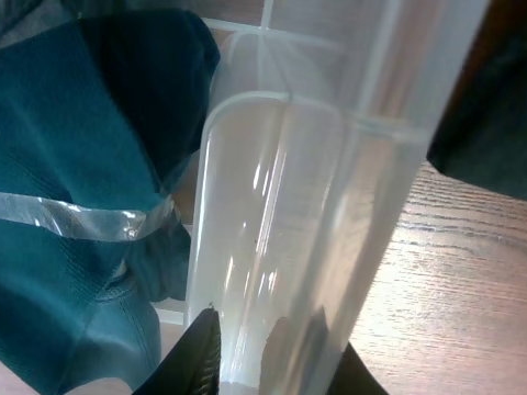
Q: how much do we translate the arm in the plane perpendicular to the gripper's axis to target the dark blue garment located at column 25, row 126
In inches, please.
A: 2.6 left, then 1.8 up
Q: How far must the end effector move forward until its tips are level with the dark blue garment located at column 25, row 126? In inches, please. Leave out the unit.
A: 1.3
